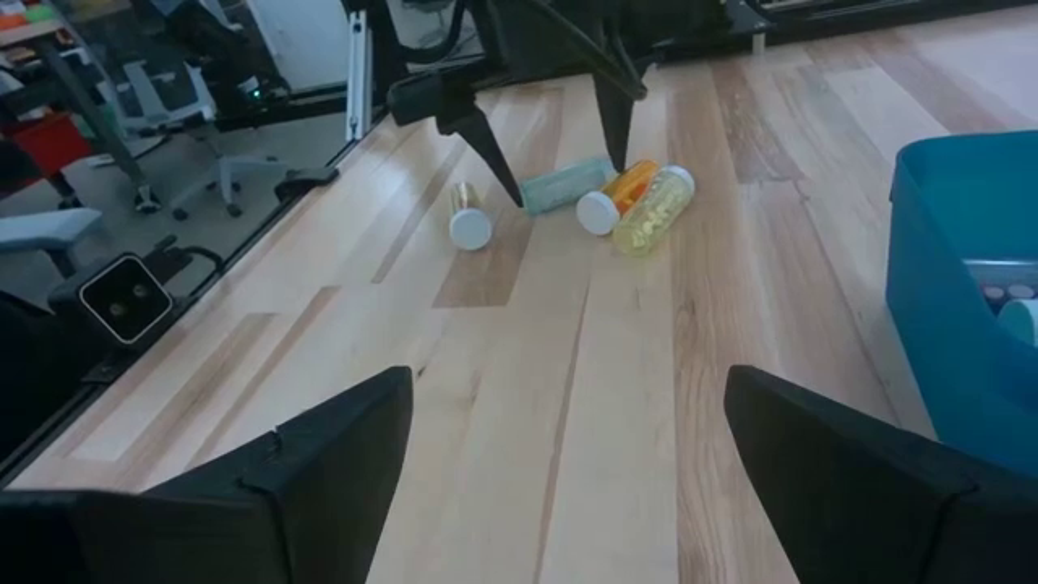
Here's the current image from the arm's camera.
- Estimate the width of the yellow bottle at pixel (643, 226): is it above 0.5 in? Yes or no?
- Yes
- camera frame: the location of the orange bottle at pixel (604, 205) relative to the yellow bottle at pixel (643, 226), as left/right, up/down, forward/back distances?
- Left 0.9 in / up 0.5 in / forward 0.2 in
